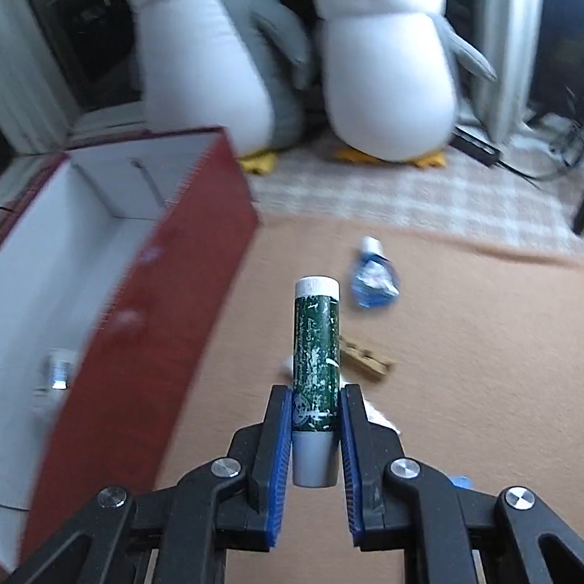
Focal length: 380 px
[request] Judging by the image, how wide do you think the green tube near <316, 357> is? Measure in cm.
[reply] 1.5 centimeters
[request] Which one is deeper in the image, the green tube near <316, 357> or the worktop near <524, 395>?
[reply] the worktop
